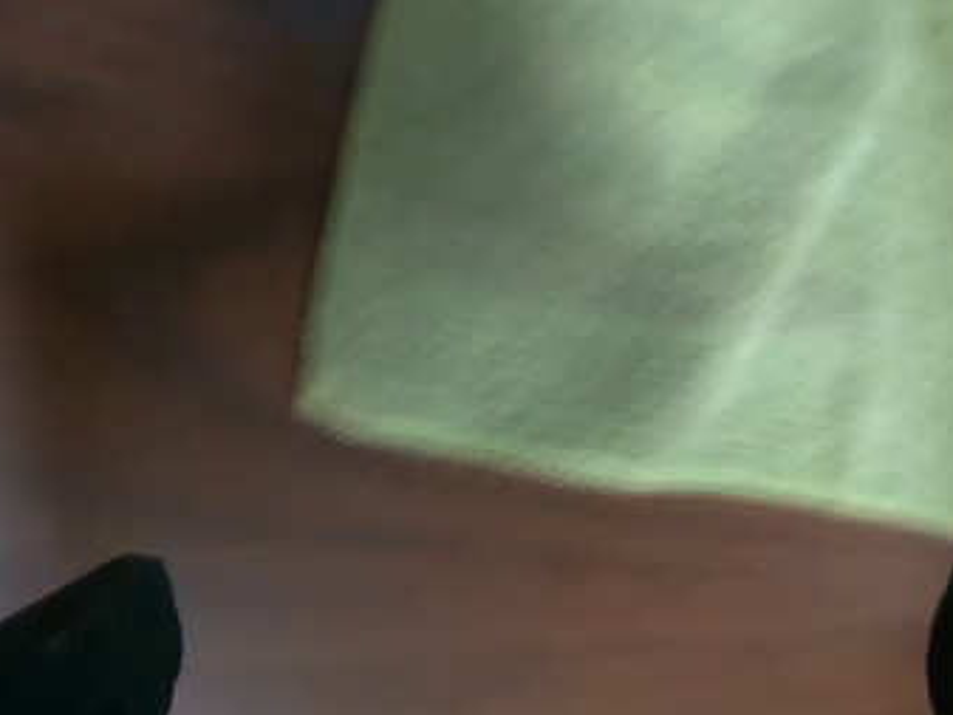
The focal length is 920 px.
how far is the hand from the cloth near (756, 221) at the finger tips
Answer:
6.3 inches, roughly.
